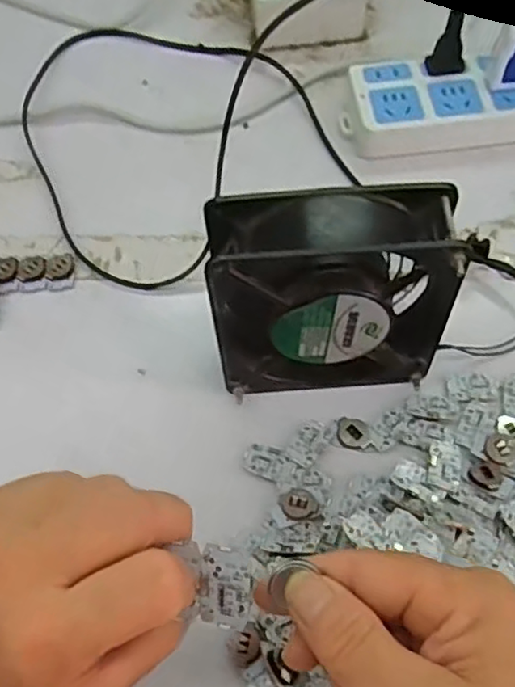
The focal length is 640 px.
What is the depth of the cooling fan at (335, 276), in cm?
33.9
